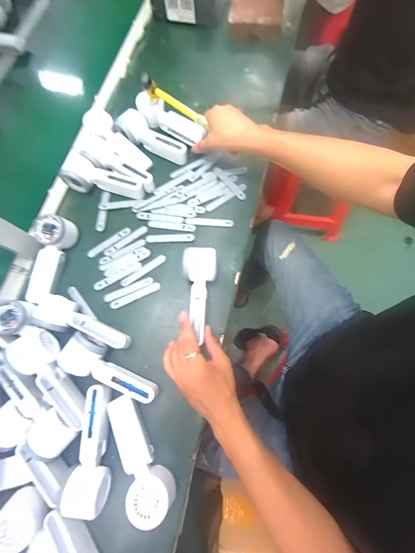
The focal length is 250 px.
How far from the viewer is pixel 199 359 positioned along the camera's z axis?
1.193ft

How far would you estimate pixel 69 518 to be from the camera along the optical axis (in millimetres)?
344

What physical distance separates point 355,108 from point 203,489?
117.3cm

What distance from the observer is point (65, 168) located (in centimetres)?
49.7

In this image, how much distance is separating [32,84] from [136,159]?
3.980 ft

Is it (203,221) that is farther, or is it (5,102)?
(5,102)

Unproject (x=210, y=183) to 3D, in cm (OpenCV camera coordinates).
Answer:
(0.6, -19.3, 52.6)

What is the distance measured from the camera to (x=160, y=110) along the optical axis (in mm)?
541

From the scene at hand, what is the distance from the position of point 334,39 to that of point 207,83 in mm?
1023

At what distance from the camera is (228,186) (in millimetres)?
519

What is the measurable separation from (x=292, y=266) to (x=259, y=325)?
54.0 centimetres

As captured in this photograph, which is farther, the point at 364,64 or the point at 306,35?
the point at 306,35

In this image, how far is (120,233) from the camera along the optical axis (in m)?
0.505

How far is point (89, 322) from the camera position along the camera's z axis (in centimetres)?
42.3

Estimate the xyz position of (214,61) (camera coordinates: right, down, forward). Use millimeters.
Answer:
(17, -545, 641)

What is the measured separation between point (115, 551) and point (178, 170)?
64.8 cm

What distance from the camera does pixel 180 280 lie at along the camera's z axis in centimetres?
47.5

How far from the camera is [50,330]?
0.415m

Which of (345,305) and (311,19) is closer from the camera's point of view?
(345,305)

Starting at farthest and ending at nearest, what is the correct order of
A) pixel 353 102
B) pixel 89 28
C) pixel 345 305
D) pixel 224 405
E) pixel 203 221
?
1. pixel 89 28
2. pixel 353 102
3. pixel 345 305
4. pixel 203 221
5. pixel 224 405

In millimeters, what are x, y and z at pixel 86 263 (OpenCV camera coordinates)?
(-237, -24, 494)

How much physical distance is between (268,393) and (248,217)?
1.258 feet

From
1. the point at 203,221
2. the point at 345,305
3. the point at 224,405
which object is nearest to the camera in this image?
the point at 224,405
